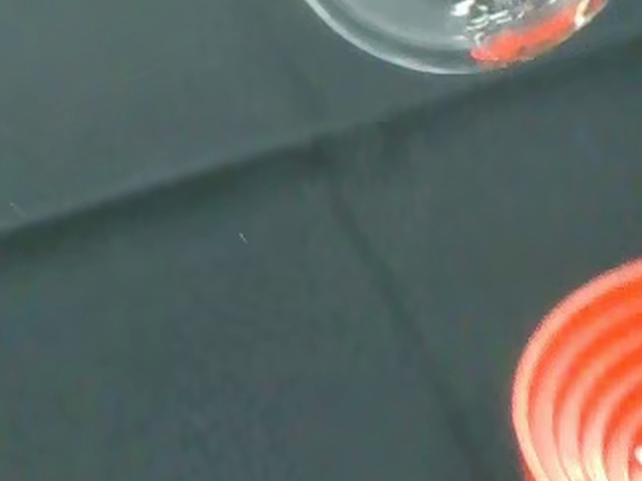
Prompt: checking depth order, pixel (491, 408) or pixel (234, 234) nearer the camera?
Response: pixel (491, 408)

Prompt: If you measured straight from pixel (481, 378) to pixel (46, 396) with a ruler, what would you get?
Response: roughly 129 millimetres

Prompt: Distance of pixel (481, 378) from the lens?
Response: roughly 336 millimetres

